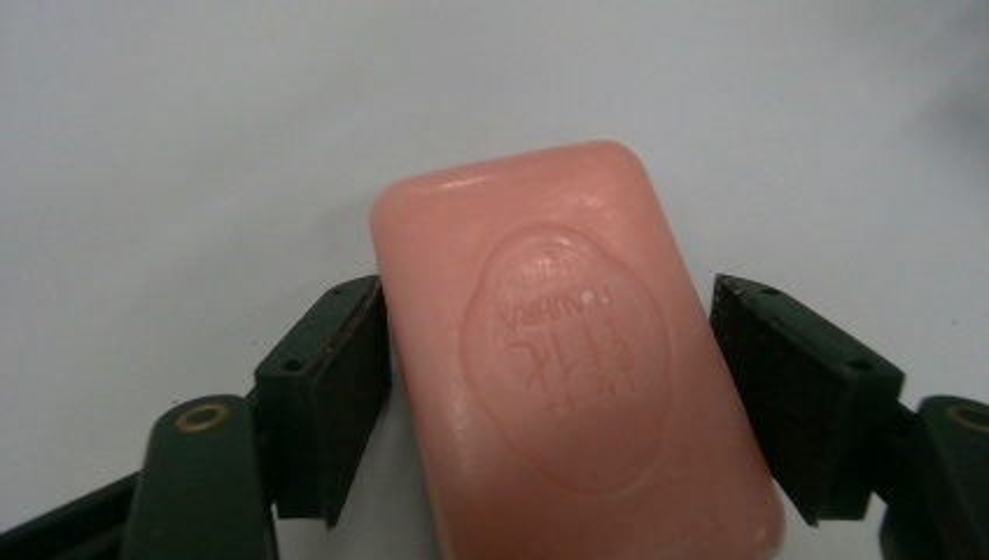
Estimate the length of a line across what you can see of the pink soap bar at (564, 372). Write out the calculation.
Real size ≈ 5.0 cm
Edges: (414, 406), (712, 339)
Size in pixels = √((712 − 414)² + (406 − 339)²) = 305 px
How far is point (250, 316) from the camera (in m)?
0.108
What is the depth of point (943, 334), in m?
0.114
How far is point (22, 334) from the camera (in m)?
0.104
